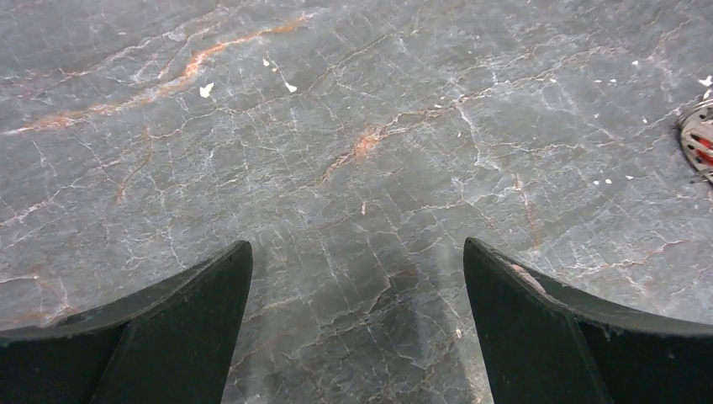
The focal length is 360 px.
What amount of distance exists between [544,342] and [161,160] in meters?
0.184

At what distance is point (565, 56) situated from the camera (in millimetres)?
235

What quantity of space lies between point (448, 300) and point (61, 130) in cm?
21.3

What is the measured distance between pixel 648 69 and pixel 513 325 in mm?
231

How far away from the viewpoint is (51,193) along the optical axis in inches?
6.80

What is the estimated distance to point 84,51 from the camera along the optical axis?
210 millimetres

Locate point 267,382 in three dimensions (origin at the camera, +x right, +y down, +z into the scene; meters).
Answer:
(-0.038, 0.072, 0.146)

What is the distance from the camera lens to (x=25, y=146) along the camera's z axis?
182 mm

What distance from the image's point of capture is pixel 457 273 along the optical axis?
6.68 inches

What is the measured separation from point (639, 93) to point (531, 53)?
7.0cm

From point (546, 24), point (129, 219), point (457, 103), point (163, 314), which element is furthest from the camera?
point (546, 24)

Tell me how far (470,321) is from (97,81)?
235 mm

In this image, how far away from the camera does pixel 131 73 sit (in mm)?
206

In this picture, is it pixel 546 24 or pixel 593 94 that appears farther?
pixel 546 24

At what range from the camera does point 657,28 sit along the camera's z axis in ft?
0.830

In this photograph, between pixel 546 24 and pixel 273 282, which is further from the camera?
pixel 546 24

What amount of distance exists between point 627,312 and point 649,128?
187 mm

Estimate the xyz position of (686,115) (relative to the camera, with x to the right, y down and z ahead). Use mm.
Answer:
(199, -54, 221)

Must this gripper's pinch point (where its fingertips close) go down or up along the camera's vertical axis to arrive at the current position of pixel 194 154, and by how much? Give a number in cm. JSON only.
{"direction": "up", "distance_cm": 4.4}

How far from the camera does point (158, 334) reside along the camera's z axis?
0.264 feet

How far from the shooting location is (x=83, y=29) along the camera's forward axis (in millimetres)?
217

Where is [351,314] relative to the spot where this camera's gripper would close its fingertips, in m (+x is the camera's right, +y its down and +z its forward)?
(-0.003, 0.030, 0.010)

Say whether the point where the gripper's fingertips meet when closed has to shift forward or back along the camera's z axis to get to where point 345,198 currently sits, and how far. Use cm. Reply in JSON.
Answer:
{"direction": "forward", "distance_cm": 3.3}

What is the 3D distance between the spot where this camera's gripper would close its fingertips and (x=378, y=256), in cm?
2.5

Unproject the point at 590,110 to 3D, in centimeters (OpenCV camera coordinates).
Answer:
(13.8, -5.6, 21.7)

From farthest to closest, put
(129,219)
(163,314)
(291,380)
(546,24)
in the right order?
(546,24), (129,219), (291,380), (163,314)

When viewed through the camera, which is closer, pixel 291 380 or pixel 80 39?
pixel 291 380
